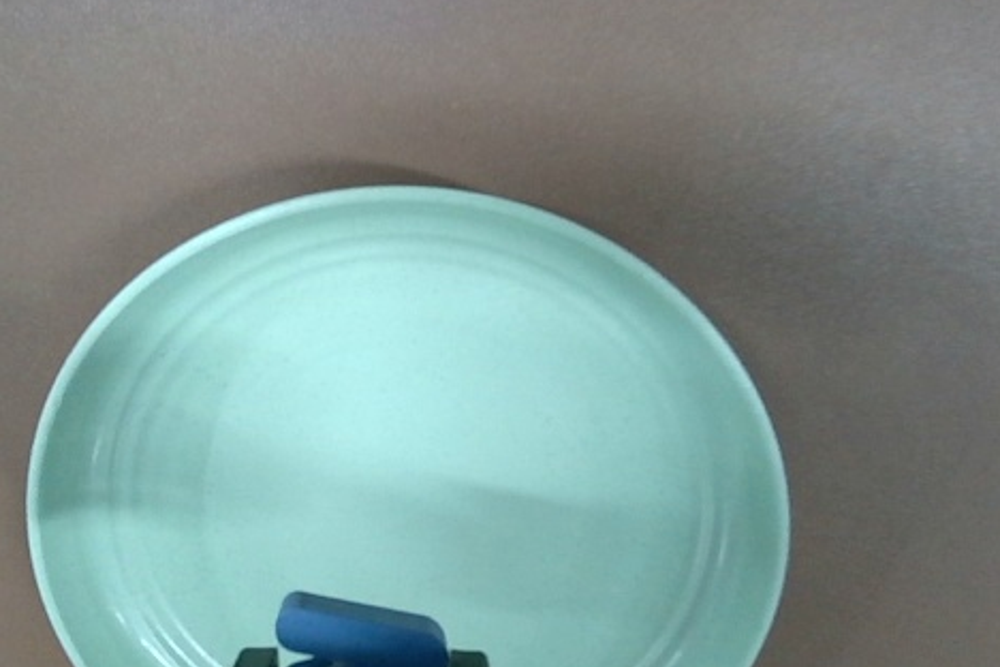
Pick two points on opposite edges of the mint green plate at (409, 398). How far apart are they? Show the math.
Actual span ≈ 19.0 cm
Opposite edges: (39, 431), (788, 520)
Span in the image = √((788 - 39)² + (520 - 431)²) = 754 px
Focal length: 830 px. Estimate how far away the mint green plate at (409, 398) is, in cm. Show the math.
Depth = focal length · actual span / span in the image = 830 · 19.0 / 754 = 20.9 cm
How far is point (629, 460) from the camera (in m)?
0.23
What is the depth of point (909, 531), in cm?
24.2
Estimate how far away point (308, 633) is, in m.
0.14
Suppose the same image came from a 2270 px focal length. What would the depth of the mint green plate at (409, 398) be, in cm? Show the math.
Depth = focal length · actual span / span in the image = 2270 · 19.0 / 754 = 57.2 cm
